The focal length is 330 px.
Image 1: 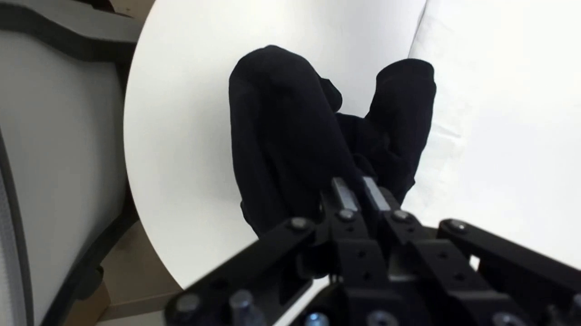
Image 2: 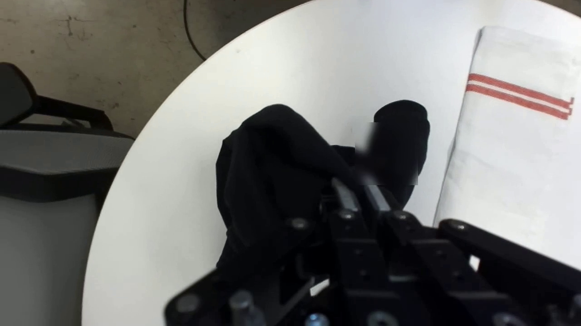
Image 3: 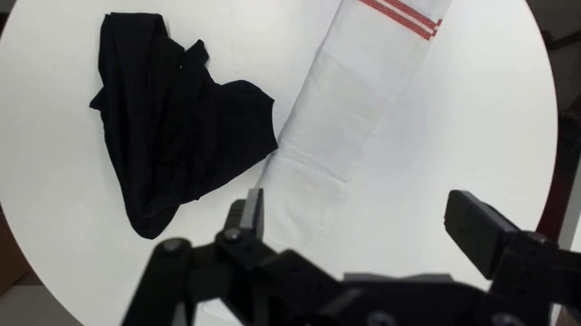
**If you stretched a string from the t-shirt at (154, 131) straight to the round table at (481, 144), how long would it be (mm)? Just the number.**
478

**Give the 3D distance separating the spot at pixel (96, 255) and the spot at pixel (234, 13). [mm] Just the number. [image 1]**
479

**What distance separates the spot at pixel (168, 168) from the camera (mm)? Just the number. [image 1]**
574

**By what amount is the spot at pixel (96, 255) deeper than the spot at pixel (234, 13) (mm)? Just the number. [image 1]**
81

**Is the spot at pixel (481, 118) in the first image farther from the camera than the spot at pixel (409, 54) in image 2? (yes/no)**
yes

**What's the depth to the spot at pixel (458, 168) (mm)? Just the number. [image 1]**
579

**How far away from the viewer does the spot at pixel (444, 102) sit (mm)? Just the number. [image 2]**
440

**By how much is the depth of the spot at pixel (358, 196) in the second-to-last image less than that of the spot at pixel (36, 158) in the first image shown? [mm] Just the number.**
208

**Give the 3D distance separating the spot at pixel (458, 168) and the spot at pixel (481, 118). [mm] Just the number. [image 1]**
92

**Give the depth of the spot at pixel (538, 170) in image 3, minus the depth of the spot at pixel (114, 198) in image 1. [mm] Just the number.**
-95

